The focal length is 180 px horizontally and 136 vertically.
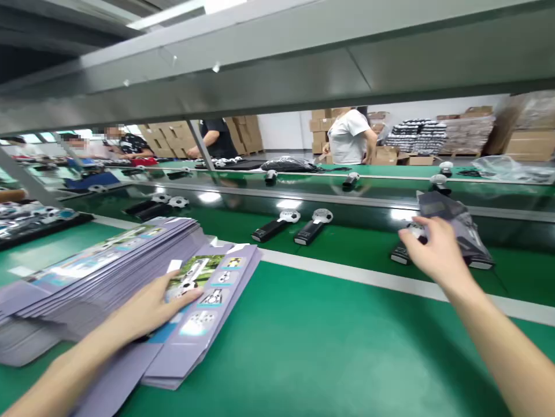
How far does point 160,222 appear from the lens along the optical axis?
0.523m

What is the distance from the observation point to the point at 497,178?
28.58 inches

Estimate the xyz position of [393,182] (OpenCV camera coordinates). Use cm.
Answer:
(69.9, -20.8, 96.9)

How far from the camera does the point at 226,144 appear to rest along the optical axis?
2099 mm

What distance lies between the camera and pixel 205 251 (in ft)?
1.589

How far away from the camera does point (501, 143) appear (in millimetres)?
3781

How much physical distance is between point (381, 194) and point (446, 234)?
1156 millimetres

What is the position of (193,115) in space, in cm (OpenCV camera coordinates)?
(-55.1, -83.4, 133.4)

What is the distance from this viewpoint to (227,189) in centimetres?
160.1

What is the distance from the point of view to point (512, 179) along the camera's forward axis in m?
0.692

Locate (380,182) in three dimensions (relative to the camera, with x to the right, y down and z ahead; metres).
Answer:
(0.683, -0.232, 1.089)

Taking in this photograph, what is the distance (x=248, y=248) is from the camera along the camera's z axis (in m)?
0.455

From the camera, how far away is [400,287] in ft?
0.947

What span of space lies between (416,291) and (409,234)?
14.2 cm
